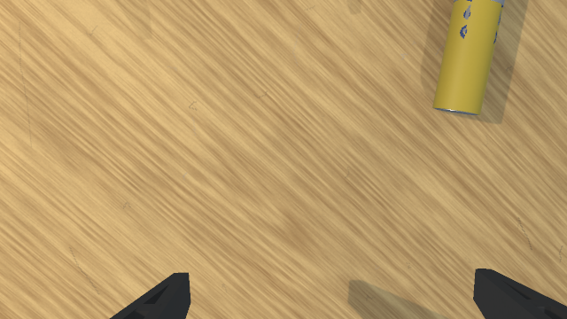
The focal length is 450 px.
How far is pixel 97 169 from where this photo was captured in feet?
0.599

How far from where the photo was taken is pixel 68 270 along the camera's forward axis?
18.7 cm

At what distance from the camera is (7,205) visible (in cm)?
18.2

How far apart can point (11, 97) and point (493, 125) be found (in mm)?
198

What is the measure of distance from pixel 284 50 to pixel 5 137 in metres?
0.117

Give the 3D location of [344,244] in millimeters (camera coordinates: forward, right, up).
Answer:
(193, 26, -36)

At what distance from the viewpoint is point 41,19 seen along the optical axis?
0.174 meters

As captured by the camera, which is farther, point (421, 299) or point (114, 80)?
point (421, 299)

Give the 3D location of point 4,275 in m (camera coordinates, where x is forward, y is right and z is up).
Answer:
(0.186, -0.115, -0.048)

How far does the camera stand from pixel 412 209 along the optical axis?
193 millimetres

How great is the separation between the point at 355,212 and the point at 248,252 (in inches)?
1.92

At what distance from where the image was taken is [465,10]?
16.9cm

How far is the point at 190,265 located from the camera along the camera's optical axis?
19.0 cm

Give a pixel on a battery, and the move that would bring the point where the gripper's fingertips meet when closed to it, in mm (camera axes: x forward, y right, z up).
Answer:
(468,56), offset (45, 56, 74)

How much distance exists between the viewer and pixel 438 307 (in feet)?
0.656
